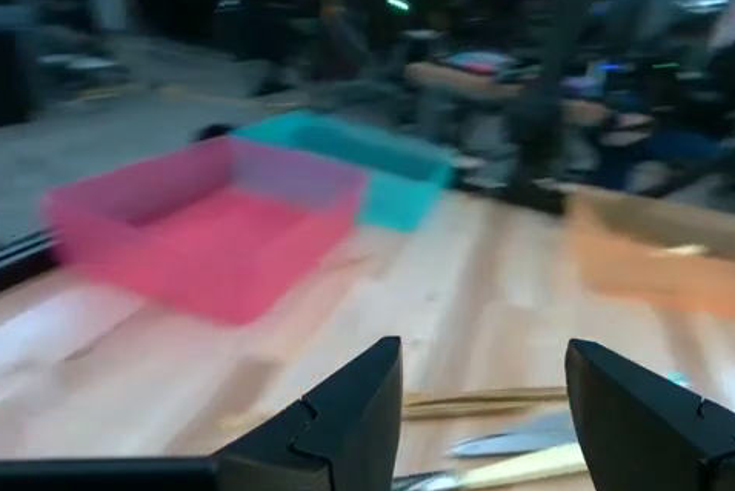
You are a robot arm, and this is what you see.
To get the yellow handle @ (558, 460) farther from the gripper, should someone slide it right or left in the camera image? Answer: right
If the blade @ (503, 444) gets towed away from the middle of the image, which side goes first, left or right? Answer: right
